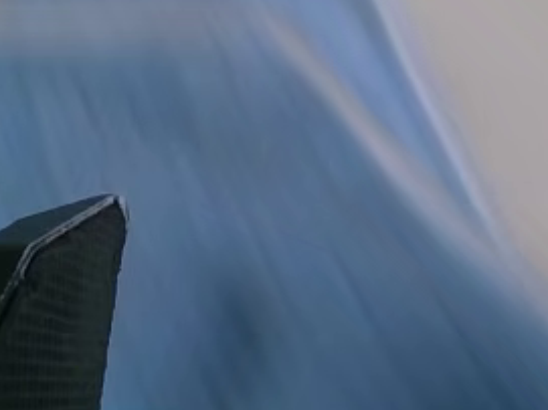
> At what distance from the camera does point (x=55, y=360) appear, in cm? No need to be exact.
Relative to the camera, point (x=55, y=360) sits at a depth of 8 cm.
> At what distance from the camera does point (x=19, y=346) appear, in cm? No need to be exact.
Relative to the camera, point (x=19, y=346) sits at a depth of 7 cm.
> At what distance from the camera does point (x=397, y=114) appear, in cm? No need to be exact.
Relative to the camera, point (x=397, y=114) sits at a depth of 21 cm.
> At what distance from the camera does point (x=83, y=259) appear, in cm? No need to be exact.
Relative to the camera, point (x=83, y=259) sits at a depth of 9 cm.
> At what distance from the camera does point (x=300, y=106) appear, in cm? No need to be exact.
Relative to the camera, point (x=300, y=106) sits at a depth of 20 cm.
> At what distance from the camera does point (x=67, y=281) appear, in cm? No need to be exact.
Relative to the camera, point (x=67, y=281) sits at a depth of 8 cm.
